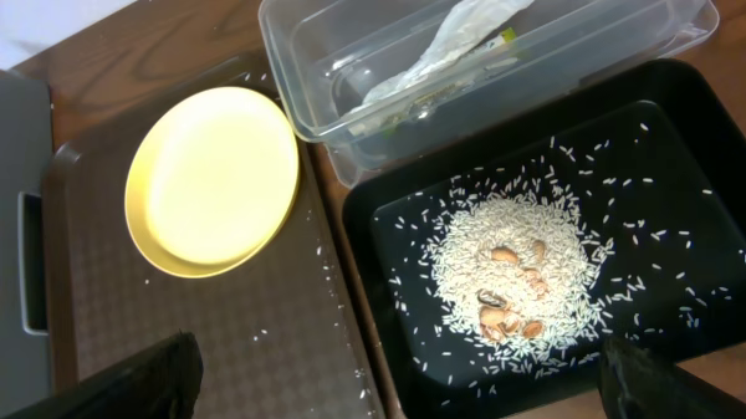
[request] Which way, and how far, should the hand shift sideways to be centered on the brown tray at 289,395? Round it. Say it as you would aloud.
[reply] Left by nine centimetres.
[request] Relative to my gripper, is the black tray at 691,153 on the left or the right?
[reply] Right.
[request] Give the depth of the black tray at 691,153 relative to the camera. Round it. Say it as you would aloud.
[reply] Twenty-nine centimetres.
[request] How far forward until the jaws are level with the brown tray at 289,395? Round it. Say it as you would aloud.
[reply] Seventeen centimetres.
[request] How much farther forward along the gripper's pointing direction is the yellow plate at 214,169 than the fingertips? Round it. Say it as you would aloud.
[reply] Thirty centimetres.
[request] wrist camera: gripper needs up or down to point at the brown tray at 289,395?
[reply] Down.
